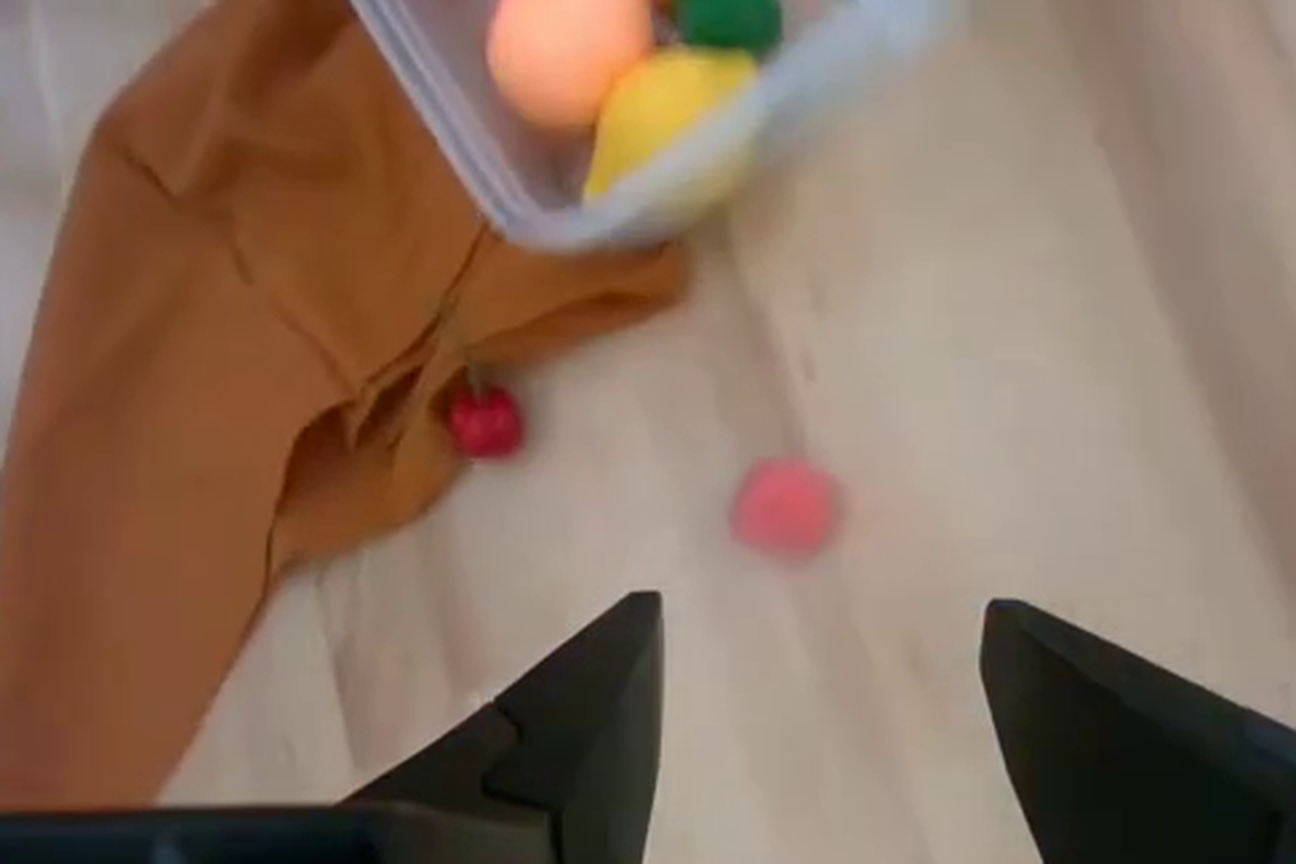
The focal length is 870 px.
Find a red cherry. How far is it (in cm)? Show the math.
Position in the image: (484, 417)
Opposite edges: (449, 421), (524, 421)
Span in pixels = 524 - 449 = 75 px
Real span: about 2.4 cm
Depth = focal length * real span / span in pixels = 870 * 2.4 / 75 = 27.8 cm
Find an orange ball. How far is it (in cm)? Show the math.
Position in the image: (566, 44)
Opposite edges: (489, 65), (633, 65)
Span in pixels = 633 - 489 = 144 px
Real span: about 4.3 cm
Depth = focal length * real span / span in pixels = 870 * 4.3 / 144 = 26.0 cm
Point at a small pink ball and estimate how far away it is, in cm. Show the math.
Position in the image: (785, 497)
Opposite edges: (740, 492), (834, 523)
Span in pixels = sqrt((834 - 740)^2 + (523 - 492)^2) = 99 px
Real span: about 2.8 cm
Depth = focal length * real span / span in pixels = 870 * 2.8 / 99 = 24.6 cm
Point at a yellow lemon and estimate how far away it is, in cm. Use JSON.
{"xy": [686, 78], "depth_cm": 24.6}
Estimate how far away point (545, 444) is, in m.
0.293
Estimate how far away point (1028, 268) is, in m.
0.256
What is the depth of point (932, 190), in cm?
26.7
